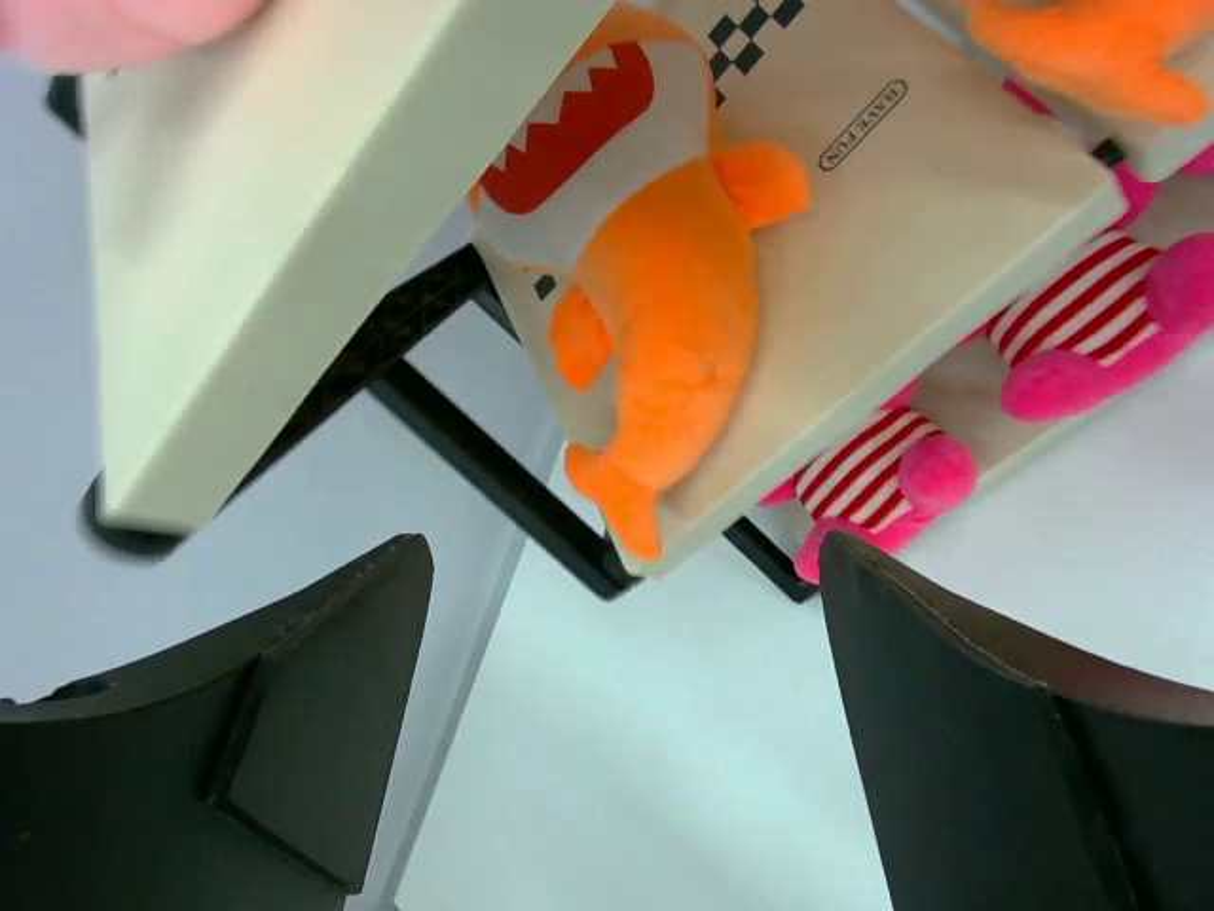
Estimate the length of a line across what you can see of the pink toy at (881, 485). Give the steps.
Real size ~ 10.2 cm
Opposite edges: (801, 548), (946, 435)
Size in pixels = sqrt((946 - 801)**2 + (548 - 435)**2) = 184 px
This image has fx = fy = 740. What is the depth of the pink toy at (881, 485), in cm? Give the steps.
Depth = focal length * real size / size in pixels = 740 * 10.2 / 184 = 41.0 cm
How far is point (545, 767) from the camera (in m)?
0.641
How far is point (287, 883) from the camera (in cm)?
8.9
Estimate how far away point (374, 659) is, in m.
0.117
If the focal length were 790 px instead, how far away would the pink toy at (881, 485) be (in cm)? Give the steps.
Depth = focal length * real size / size in pixels = 790 * 10.2 / 184 = 43.8 cm
